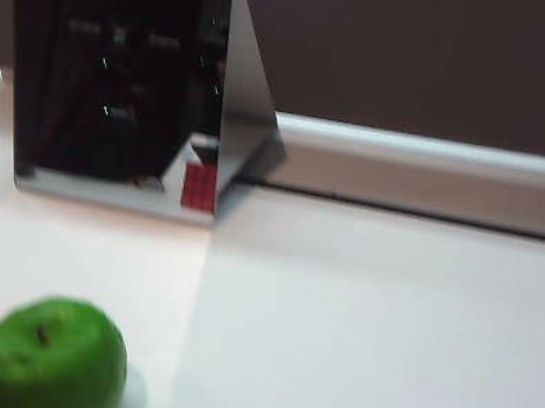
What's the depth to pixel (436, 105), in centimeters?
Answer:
~67.5cm
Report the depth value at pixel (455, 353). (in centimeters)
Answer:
~45.1cm
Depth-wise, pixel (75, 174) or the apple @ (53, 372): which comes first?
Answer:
The apple @ (53, 372)
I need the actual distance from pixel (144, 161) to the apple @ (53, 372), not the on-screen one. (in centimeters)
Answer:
~26.6cm
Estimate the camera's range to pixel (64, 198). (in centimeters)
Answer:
~59.6cm
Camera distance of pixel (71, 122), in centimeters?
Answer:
~57.7cm
